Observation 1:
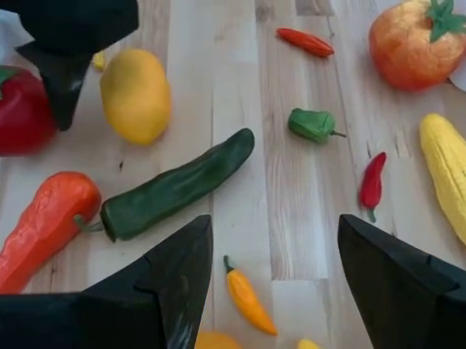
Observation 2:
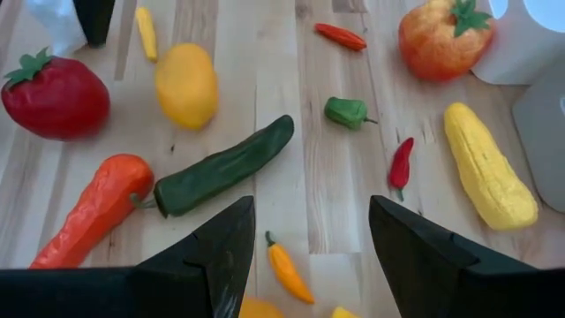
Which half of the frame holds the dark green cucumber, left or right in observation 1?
left

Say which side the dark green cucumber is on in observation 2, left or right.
left

